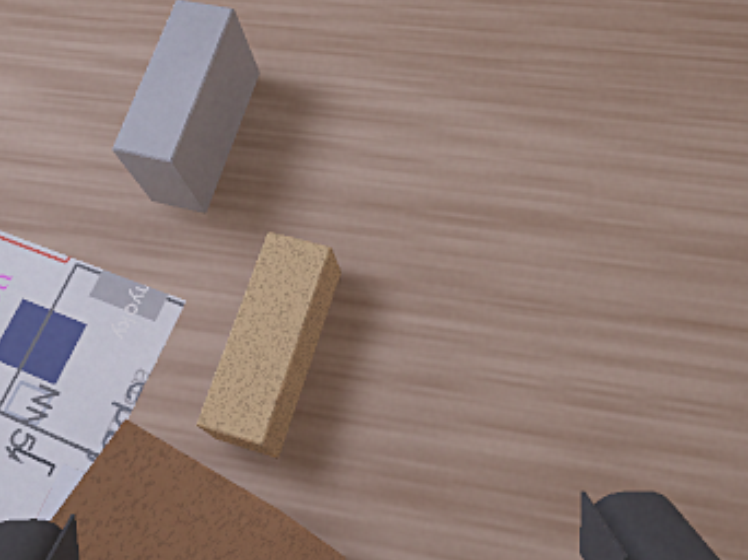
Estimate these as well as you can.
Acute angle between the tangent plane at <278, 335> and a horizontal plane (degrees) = 0
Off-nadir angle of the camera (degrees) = 22
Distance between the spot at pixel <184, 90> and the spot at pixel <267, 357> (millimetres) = 117
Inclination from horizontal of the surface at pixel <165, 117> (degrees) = 0
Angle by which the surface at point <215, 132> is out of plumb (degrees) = 0
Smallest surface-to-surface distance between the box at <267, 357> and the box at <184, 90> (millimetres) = 42
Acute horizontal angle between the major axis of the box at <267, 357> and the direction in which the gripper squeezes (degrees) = 69
